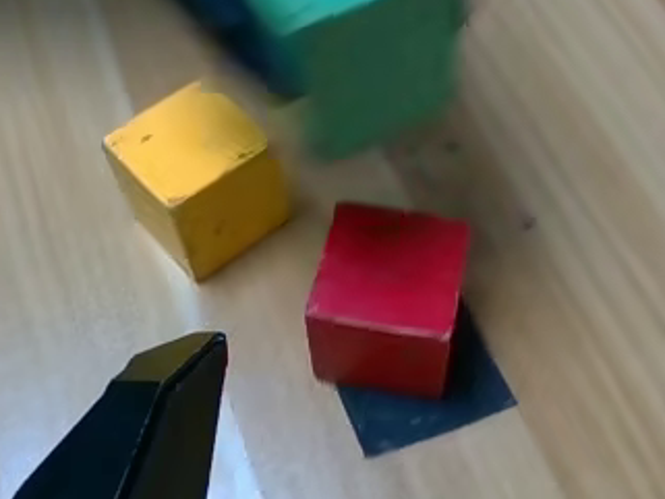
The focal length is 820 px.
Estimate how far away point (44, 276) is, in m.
0.269
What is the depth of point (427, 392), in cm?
24.2
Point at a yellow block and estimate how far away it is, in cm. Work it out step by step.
Position in the image: (195, 168)
Opposite edges: (153, 107), (250, 246)
Size in pixels = √((250 − 153)² + (246 − 107)²) = 169 px
Real size ≈ 5.3 cm
Distance from the camera = focal length × real size / size in pixels = 820 × 5.3 / 169 = 25.7 cm
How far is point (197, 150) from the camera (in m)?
0.245
